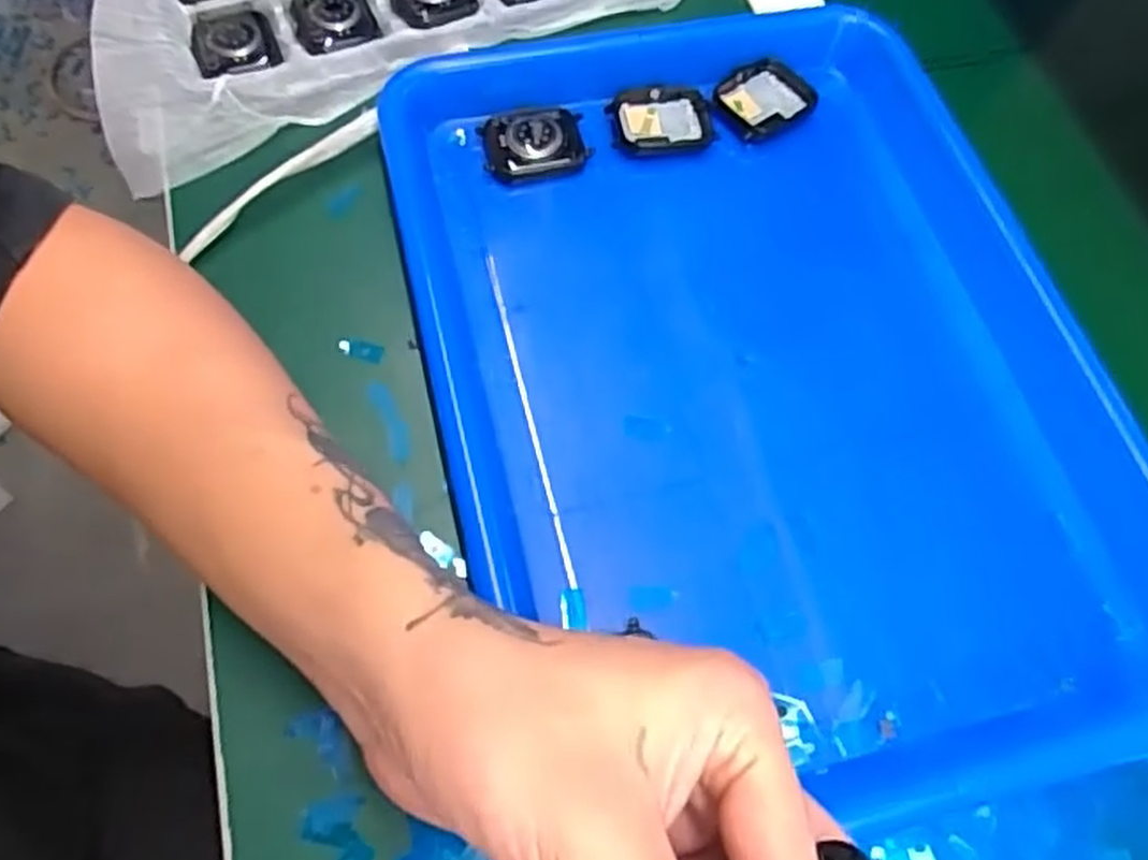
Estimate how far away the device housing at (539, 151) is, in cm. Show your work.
Edge pixels: (482, 147), (586, 148)
True size ~ 4.8 cm
Apparent size = sqrt((586 - 482)**2 + (148 - 147)**2) = 104 px
Focal length ~ 860 px
Depth = focal length * true size / apparent size = 860 * 4.8 / 104 = 39.7 cm
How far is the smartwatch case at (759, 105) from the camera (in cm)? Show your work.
Edge pixels: (734, 130), (798, 75)
True size ~ 4.0 cm
Apparent size = sqrt((798 - 734)**2 + (130 - 75)**2) = 84 px
Depth = focal length * true size / apparent size = 860 * 4.0 / 84 = 41.0 cm
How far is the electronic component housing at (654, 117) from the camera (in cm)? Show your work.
Edge pixels: (611, 121), (710, 121)
True size ~ 4.7 cm
Apparent size = 710 - 611 = 99 px
Depth = focal length * true size / apparent size = 860 * 4.7 / 99 = 40.8 cm
